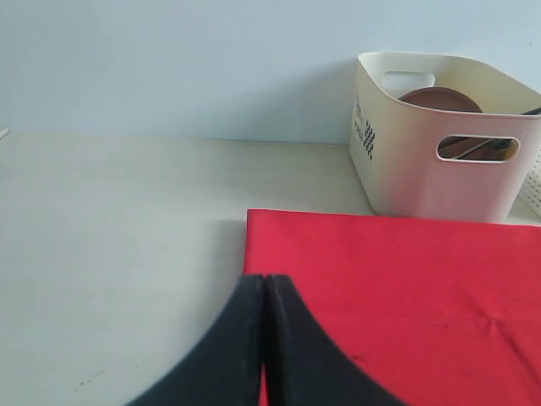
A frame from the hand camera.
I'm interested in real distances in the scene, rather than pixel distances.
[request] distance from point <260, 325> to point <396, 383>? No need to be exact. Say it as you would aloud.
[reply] twenty-seven centimetres
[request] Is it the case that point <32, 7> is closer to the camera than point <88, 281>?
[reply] no
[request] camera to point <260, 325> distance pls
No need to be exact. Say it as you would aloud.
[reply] nine centimetres
